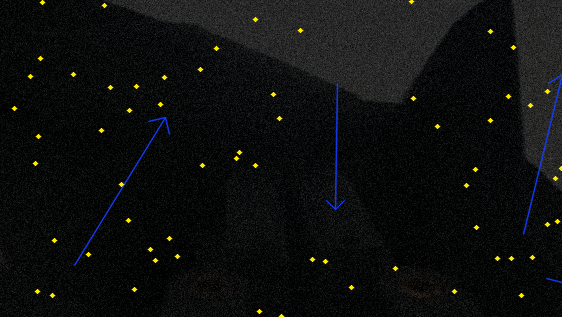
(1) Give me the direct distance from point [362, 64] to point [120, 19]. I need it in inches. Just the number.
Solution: 3.7
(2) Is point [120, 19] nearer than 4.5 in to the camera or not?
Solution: no
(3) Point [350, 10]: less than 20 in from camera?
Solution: yes
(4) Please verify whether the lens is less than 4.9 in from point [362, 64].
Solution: no
